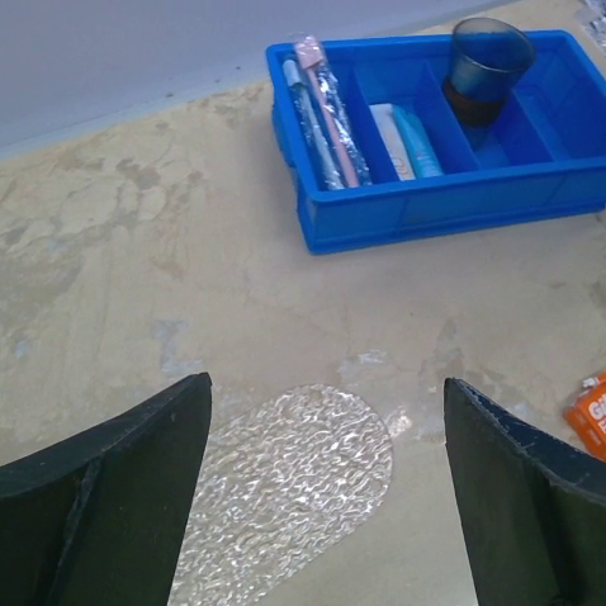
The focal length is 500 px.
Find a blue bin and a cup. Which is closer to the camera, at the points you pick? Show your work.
Blue bin: at (563, 146), depth ≈ 57.8 cm
Cup: at (492, 53), depth ≈ 51.1 cm
Depths: 51.1 < 57.8
Closer to the camera: cup
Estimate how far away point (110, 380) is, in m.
0.387
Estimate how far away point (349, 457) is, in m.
0.382
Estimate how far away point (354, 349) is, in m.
0.426
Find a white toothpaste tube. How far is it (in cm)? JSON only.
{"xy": [383, 108], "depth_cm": 55.0}
